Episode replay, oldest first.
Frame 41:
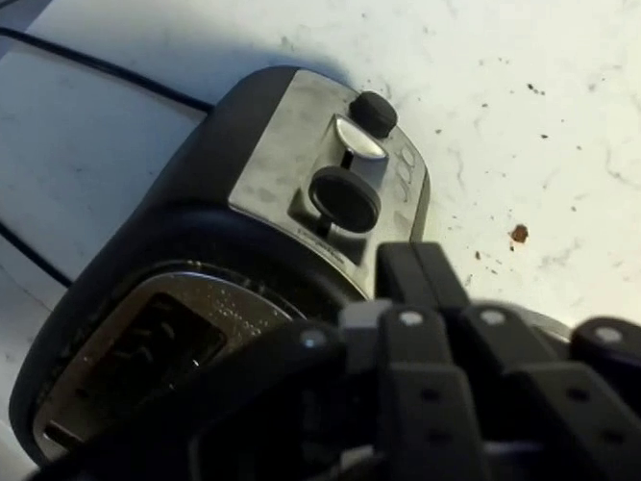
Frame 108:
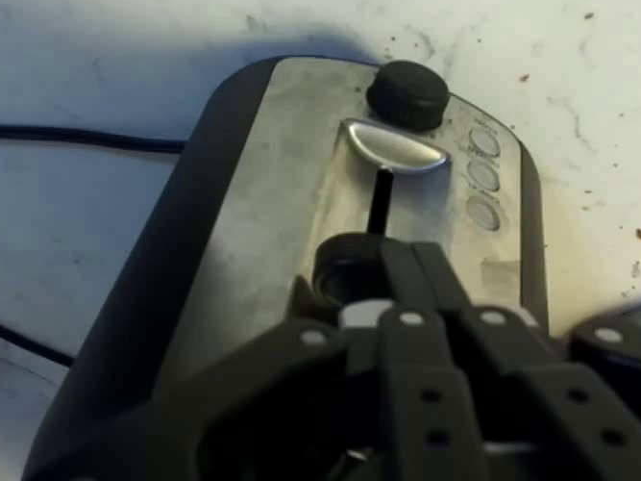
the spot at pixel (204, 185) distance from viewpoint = 8.9 inches
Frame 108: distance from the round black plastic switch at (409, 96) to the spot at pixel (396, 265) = 4.0 inches
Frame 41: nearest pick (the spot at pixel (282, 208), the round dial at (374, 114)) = the spot at pixel (282, 208)
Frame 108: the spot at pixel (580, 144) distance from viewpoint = 11.8 inches
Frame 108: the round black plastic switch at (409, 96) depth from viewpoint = 9.6 inches
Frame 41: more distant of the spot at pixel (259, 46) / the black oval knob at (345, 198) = the spot at pixel (259, 46)
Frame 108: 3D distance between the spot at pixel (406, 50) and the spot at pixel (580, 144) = 3.3 inches
